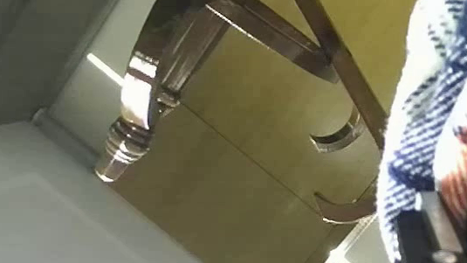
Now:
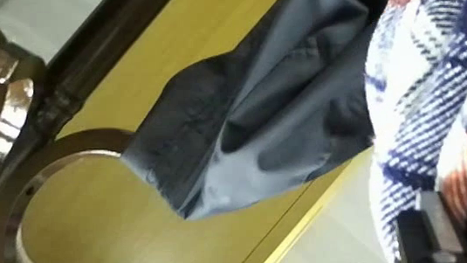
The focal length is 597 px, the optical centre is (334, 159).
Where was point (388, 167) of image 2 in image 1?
moved
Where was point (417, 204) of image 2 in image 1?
moved
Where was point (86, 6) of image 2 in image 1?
out of view
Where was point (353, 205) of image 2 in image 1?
out of view
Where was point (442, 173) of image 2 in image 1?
moved
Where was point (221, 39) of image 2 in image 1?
out of view
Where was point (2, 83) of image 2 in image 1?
out of view
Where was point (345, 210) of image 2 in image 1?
out of view
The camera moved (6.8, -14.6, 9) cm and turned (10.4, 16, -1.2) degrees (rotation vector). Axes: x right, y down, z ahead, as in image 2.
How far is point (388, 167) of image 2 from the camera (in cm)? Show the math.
Same point in image 1: it moved, so can't triangulate
Depth by eye ≈ 16.7 cm
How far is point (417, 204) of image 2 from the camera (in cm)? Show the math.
Same point in image 1: it moved, so can't triangulate
Depth by eye ≈ 16.1 cm
